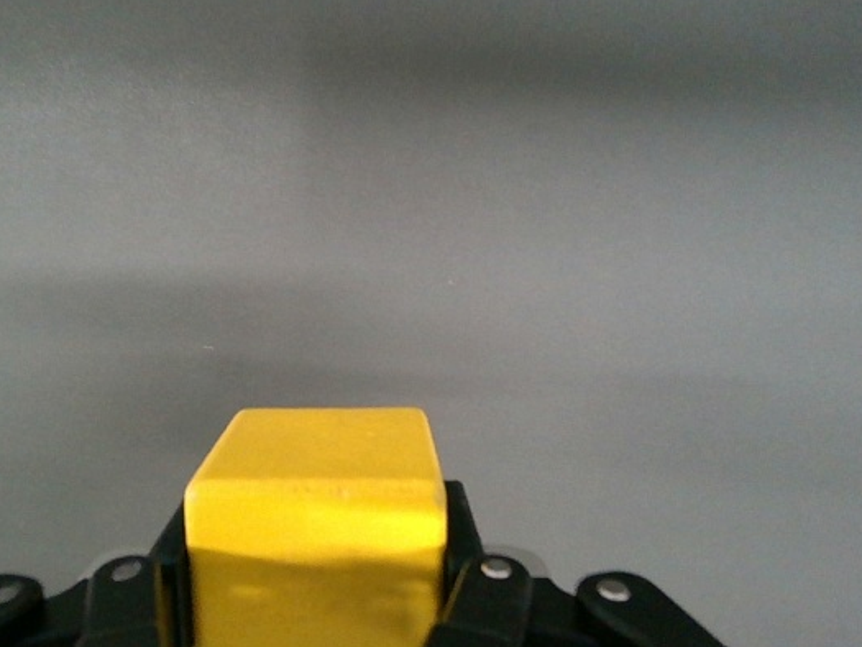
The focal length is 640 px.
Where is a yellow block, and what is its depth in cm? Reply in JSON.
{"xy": [316, 508], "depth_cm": 12.0}
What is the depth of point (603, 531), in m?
0.380
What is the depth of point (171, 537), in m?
0.130
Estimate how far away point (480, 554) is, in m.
0.122
